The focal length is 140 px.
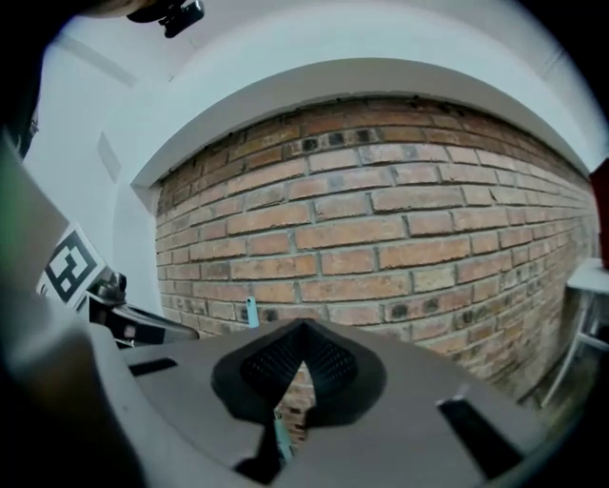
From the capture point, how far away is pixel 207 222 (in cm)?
38.6

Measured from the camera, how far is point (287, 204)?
1.070 ft

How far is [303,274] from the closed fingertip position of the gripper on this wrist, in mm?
201

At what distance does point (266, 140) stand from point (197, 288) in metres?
0.496

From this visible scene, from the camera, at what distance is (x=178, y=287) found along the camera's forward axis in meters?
0.411

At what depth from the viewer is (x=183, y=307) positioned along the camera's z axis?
0.403 m

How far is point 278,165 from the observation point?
337 millimetres

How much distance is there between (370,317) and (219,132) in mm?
629

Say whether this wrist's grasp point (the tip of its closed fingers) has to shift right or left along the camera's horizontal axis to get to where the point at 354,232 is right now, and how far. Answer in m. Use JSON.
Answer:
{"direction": "right", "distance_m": 0.108}

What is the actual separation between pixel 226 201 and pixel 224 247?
0.428ft

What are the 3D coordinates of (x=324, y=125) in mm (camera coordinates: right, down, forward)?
(48, -313, 312)

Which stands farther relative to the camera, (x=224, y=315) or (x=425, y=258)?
(x=224, y=315)

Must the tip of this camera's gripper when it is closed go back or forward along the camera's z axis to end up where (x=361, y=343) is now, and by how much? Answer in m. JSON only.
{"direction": "back", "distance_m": 0.042}

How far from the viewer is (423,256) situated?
24.9cm

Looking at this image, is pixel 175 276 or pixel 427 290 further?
pixel 175 276

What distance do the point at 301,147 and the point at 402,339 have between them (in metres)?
0.517

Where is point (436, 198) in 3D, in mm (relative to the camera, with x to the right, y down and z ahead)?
(289, -102, 245)

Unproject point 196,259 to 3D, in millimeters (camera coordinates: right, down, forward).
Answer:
(-344, 47, 388)

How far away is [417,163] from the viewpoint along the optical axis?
10.12 inches

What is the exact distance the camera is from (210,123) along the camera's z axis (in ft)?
0.921

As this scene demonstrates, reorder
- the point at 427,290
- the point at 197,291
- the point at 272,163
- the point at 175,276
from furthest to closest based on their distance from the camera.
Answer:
1. the point at 175,276
2. the point at 197,291
3. the point at 272,163
4. the point at 427,290

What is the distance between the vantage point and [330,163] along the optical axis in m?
0.306

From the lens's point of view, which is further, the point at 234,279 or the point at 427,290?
the point at 234,279

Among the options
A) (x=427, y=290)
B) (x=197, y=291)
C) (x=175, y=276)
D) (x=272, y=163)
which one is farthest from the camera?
(x=175, y=276)

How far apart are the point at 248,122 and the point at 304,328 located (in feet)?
1.755

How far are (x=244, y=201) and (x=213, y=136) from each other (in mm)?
246

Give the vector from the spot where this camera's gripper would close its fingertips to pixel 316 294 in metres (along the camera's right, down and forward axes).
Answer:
(0.030, 0.055, 0.192)
